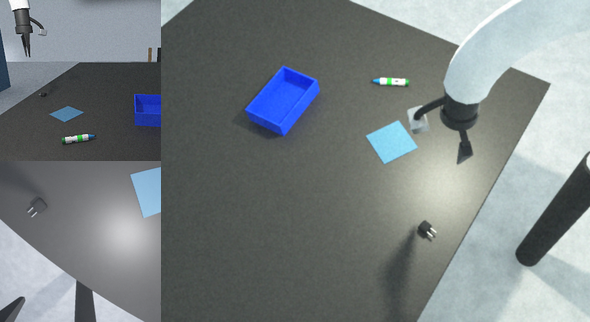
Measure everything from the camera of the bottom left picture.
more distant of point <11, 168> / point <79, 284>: point <79, 284>
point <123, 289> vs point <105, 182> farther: point <123, 289>
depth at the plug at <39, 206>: 27.9 cm
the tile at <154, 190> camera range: 28.0 cm
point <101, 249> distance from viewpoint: 32.2 cm
